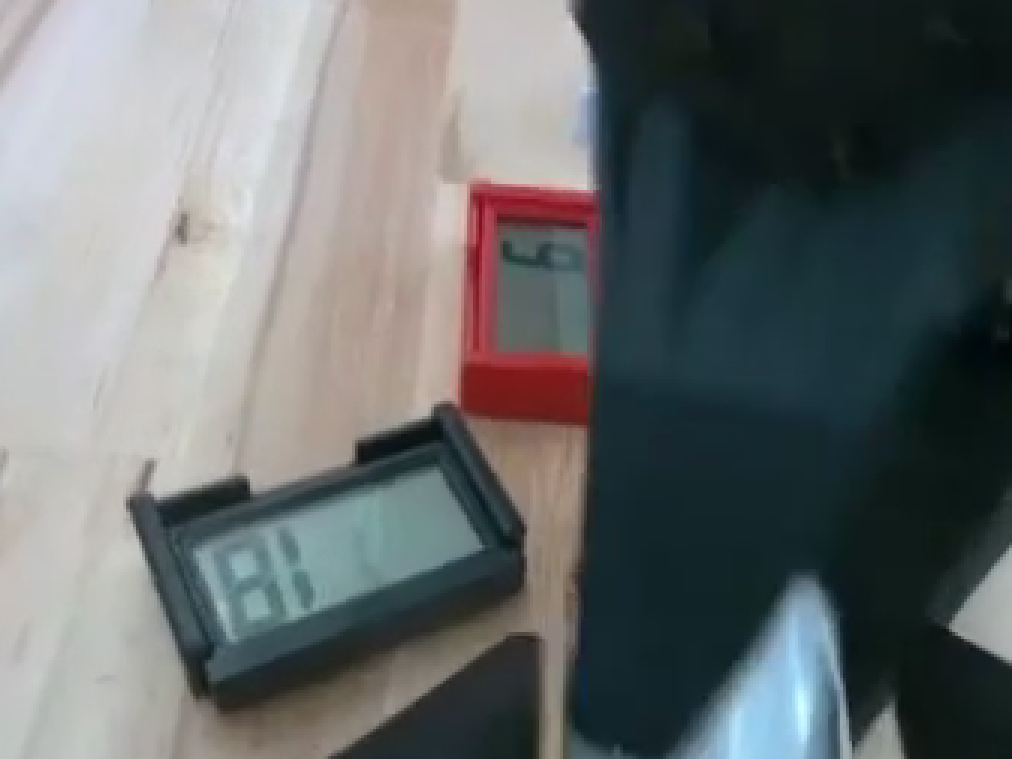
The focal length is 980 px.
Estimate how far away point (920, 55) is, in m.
0.085
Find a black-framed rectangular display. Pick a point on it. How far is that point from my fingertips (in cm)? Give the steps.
Where the fingertips would meet: at (731, 664), depth ≈ 11.0 cm
Black-framed rectangular display: at (311, 570), depth ≈ 17.1 cm
Forward = object depth - fingertip depth = 17.1 - 11.0 = 6.1 cm
Right of the fingertips ≈ -6.8 cm
Down from the fingertips ≈ -0.6 cm
Total distance = √(forward² + right² + down²) = √(6.1² + (-6.8)² + (-0.6)²) = 9.2 cm
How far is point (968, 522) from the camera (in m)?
0.124
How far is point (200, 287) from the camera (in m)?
0.222
